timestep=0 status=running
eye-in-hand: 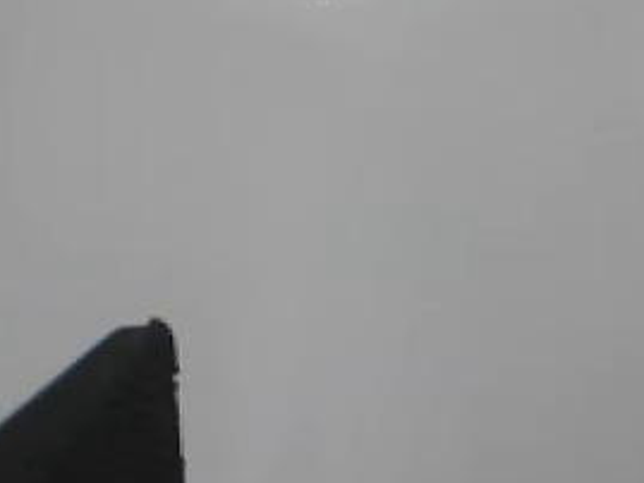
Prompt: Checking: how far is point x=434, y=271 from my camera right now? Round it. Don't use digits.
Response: thirty-nine centimetres

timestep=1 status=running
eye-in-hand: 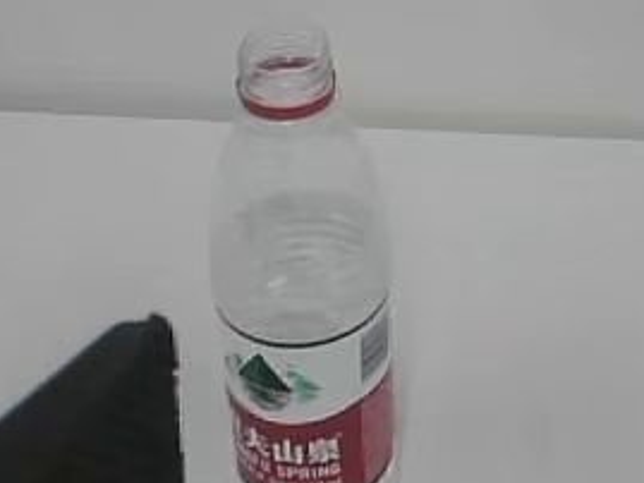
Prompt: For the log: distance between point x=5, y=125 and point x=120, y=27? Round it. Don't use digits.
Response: nine centimetres

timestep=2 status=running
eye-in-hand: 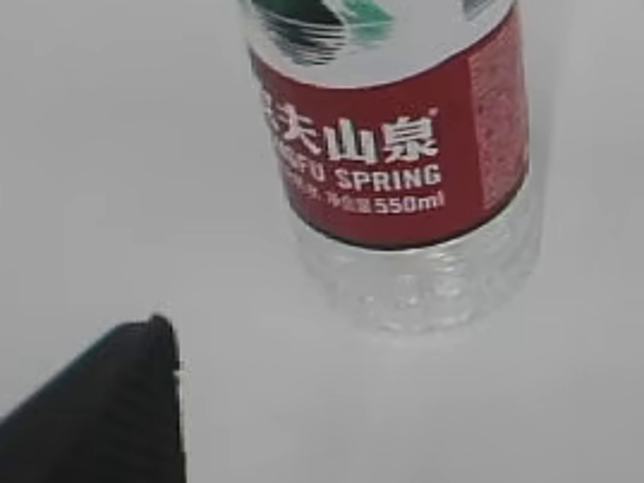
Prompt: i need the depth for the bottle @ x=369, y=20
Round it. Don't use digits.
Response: twenty-three centimetres

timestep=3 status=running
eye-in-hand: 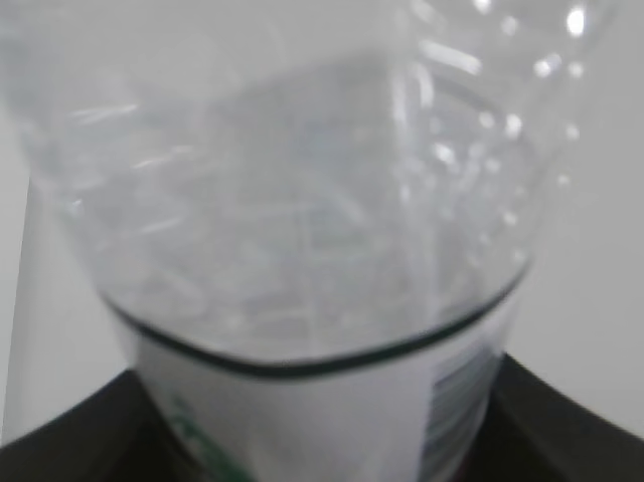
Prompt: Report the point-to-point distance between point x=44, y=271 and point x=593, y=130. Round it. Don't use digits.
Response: forty-six centimetres

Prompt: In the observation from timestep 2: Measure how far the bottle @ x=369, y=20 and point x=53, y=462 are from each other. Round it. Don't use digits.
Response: fifteen centimetres

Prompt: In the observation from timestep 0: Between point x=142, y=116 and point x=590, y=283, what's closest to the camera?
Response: point x=590, y=283

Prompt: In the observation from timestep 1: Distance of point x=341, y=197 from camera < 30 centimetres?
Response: no

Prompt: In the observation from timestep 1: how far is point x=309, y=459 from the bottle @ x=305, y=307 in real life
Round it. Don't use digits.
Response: seven centimetres

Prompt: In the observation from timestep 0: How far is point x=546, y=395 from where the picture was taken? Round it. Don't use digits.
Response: thirty-six centimetres

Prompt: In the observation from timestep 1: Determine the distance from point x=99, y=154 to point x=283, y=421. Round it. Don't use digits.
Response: thirty-one centimetres

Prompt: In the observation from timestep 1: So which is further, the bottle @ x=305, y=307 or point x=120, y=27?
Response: point x=120, y=27

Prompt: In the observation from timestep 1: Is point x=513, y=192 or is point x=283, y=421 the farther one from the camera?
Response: point x=513, y=192

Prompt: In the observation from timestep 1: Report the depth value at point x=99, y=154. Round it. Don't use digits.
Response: sixty-nine centimetres

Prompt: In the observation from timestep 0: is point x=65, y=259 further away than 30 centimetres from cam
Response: yes

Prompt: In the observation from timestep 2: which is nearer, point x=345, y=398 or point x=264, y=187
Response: point x=345, y=398

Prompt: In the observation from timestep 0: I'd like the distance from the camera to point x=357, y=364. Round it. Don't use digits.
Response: thirty-seven centimetres

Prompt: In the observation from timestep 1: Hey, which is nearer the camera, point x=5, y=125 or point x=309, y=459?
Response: point x=309, y=459

